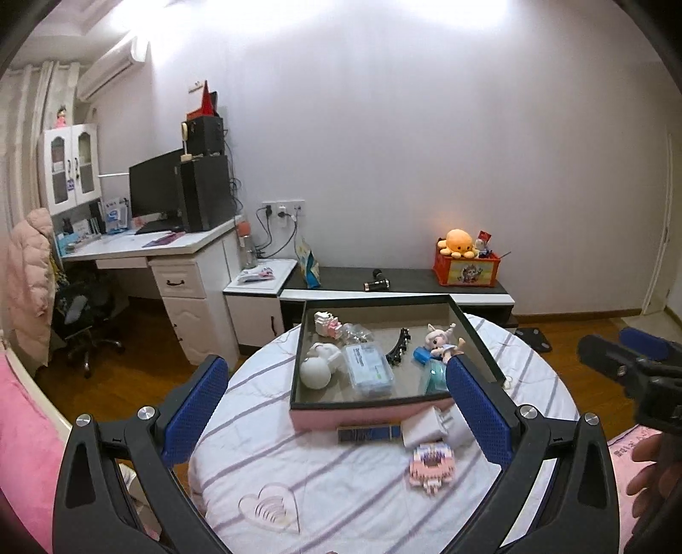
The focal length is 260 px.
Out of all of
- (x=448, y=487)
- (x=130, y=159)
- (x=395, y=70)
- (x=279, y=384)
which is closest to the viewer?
(x=448, y=487)

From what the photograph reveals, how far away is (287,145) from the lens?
1.26 metres

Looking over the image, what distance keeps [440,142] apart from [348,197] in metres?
0.59

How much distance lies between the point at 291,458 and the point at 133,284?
2.40m

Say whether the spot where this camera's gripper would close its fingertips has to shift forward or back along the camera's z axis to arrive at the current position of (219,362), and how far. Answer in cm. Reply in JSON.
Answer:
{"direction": "back", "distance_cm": 3.2}

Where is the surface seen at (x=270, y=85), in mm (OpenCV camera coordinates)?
(-347, -1069, 1112)

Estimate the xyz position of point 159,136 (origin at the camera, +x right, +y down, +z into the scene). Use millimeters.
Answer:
(-1175, -967, 1271)

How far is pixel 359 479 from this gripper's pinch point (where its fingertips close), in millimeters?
212

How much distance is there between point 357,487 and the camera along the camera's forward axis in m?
0.22

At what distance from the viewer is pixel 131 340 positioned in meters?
1.47

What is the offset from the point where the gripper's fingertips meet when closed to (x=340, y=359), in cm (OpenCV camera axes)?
(0.9, 7.6, 22.8)

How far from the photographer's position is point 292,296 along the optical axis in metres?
1.23

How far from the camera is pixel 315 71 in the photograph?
1.06 metres

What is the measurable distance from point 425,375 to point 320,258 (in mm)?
1223

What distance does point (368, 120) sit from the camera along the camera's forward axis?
1160 millimetres

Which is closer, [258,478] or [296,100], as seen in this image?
[258,478]

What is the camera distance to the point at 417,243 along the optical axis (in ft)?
4.63

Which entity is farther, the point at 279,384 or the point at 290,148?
the point at 290,148

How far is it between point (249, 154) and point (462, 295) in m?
1.35

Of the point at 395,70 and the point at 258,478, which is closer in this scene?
the point at 258,478

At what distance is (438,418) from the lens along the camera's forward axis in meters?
0.26

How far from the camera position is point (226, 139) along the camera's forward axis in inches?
49.84

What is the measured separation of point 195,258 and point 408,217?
1.08m

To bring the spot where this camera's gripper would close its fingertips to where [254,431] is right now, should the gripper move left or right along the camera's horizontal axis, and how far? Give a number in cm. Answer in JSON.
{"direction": "left", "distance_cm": 10.3}

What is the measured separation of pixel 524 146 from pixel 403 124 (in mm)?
740

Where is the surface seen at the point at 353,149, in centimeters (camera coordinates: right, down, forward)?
(9.7, -67.9, 123.8)

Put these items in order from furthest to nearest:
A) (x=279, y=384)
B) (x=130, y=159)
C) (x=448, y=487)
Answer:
1. (x=130, y=159)
2. (x=279, y=384)
3. (x=448, y=487)
